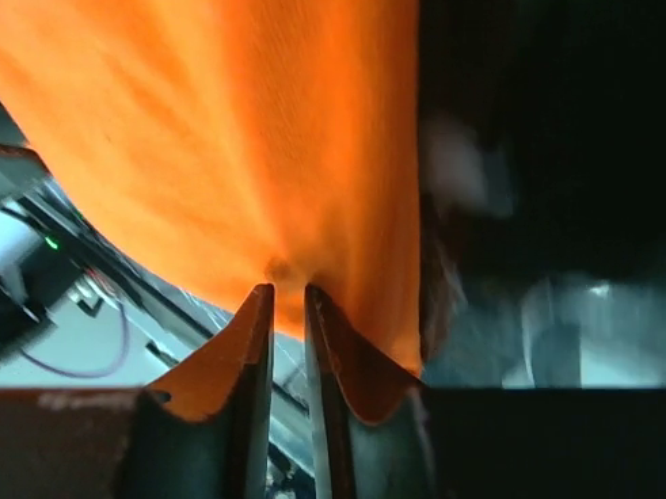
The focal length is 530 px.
Before grasping the orange cloth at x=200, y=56, does the gripper need to go left? True or false?
True.
Say the depth of the orange cloth. [metres] Answer in a sentence.
It's about 0.10 m away.
